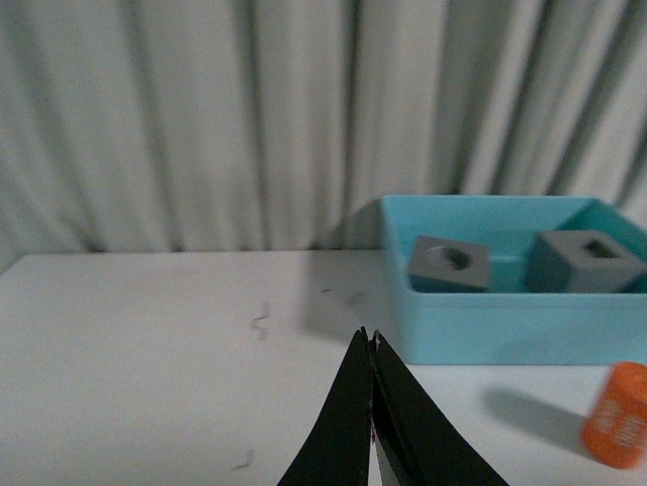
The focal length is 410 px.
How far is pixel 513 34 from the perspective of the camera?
0.48 m

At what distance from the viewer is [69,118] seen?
1.641ft

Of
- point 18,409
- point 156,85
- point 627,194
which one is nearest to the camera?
point 18,409

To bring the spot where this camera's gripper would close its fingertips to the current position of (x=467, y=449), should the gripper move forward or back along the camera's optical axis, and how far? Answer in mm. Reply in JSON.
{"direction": "back", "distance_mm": 38}

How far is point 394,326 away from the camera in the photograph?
1.630 feet

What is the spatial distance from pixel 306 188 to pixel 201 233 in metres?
0.18

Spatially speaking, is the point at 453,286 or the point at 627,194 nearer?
the point at 453,286

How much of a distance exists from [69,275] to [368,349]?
621 millimetres

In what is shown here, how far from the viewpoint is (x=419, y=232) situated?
604 mm

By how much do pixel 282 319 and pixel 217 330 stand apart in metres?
0.08

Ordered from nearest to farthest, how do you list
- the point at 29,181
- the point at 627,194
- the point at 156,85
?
the point at 156,85
the point at 29,181
the point at 627,194

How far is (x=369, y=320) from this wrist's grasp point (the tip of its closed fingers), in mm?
411

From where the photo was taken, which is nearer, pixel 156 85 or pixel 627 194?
pixel 156 85

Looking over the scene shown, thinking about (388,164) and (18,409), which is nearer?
(18,409)

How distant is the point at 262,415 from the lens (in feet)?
1.28

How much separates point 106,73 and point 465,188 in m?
0.50

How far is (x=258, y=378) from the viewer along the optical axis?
0.43 meters

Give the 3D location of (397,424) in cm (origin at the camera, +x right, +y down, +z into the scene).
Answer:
(1.3, 3.0, 6.9)

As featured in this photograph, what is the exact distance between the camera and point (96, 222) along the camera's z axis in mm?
587

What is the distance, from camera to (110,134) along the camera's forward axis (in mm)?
515

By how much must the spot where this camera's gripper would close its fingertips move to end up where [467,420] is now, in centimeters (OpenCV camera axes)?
(13.0, 14.3, 28.4)

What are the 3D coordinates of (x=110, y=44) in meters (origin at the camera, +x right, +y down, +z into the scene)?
(-0.248, -0.238, 0.465)

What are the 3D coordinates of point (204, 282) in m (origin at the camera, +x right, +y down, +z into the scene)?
(-0.167, 0.048, 0.569)

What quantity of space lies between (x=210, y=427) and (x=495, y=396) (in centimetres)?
28.4

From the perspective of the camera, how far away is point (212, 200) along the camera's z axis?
22.93 inches

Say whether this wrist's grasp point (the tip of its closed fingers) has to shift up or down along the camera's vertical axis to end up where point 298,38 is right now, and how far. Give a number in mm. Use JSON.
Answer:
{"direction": "up", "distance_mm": 266}

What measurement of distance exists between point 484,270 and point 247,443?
0.999 ft
